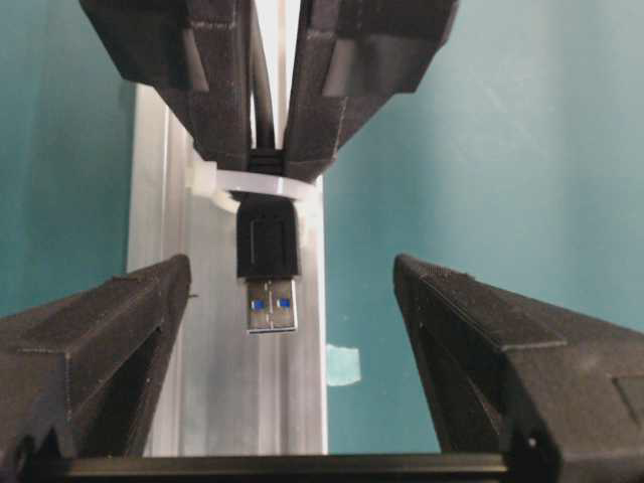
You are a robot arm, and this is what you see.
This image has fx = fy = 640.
1. What's the difference between how far pixel <542, 148> is and how far pixel <247, 265> is from the camera, in inches?
I'd say 3.4 inches.
2. Give the depth of pixel <405, 205> relative to the camera. In inches, please.
Maybe 8.9 inches.
3. how far between pixel <116, 94> and pixel <542, 148>
In inches, please.
I'd say 6.2 inches.
4. Say whether pixel <34, 24> sits closer to the lens than pixel <326, 26> does. True or false?
false
5. What's the camera depth reading for pixel <640, 271>, in inches?
It's roughly 8.7 inches from the lens.
6. Would you say pixel <116, 94> lies more than 20 inches from where the camera is? True or false?
false
